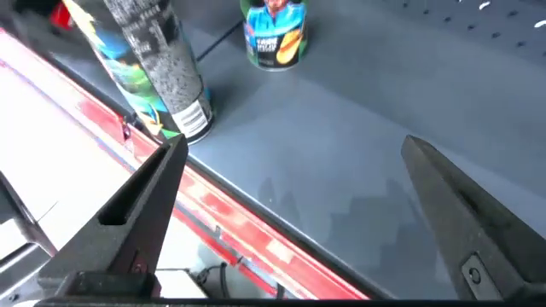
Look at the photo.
1. Work out which of the surface at <440, 45> and the surface at <165, 16> is closer to the camera.
The surface at <165, 16> is the nearer one.
2. Tell me whether the surface at <414, 24> is closer to the camera than the surface at <311, 135>. (yes/no)
No.
3. Does the camera see the surface at <229, 176> at a greater distance than the surface at <213, 92>? (yes/no)
No.
